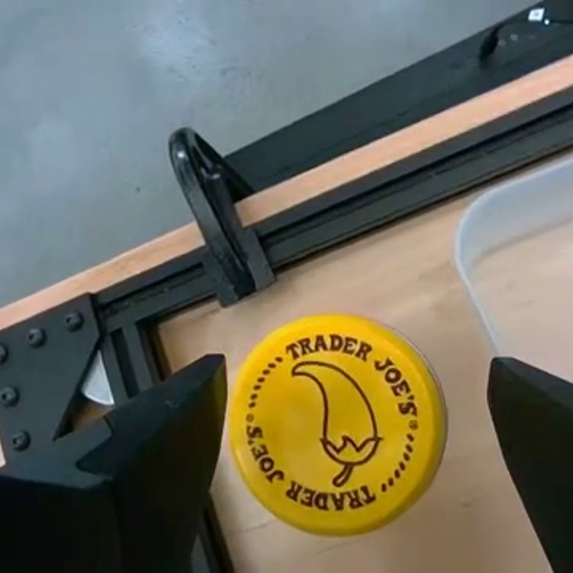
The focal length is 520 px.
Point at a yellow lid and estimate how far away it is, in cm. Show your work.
Location: (338, 422)
Edge pixels: (335, 315), (335, 535)
Span in pixels = 535 - 315 = 220 px
True span ≈ 4.7 cm
Distance = focal length * true span / span in pixels = 520 * 4.7 / 220 = 11.1 cm
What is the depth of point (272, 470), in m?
0.12
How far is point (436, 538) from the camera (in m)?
0.21
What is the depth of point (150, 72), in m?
1.21
